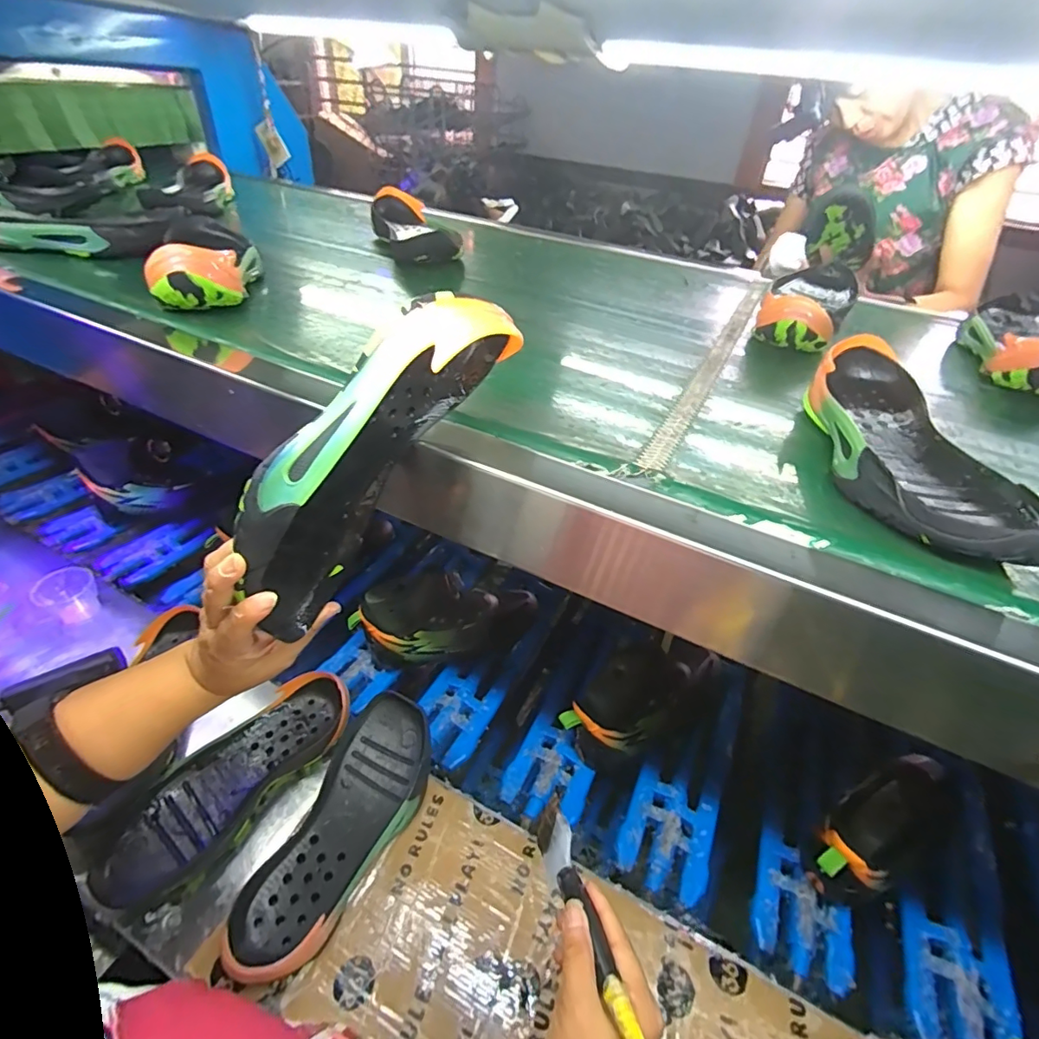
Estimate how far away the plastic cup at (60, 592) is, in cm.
68.3
